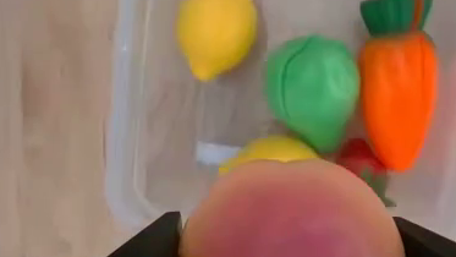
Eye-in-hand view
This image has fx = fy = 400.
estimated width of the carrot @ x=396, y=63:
3.5cm
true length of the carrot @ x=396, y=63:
6.8cm
